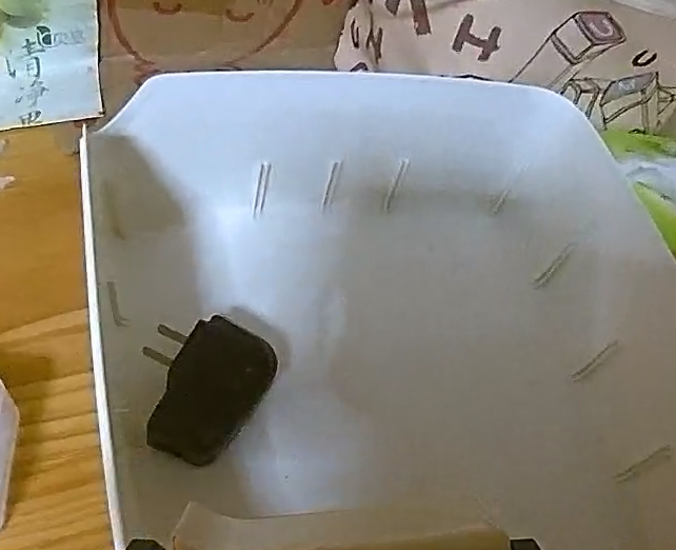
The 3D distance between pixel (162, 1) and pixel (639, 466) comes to 0.38m.
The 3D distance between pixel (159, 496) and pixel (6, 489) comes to 0.06m.
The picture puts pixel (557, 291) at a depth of 0.34m.
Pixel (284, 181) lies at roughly 0.33m from the camera.
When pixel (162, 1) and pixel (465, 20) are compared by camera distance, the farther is pixel (162, 1).
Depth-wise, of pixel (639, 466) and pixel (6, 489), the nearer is pixel (6, 489).
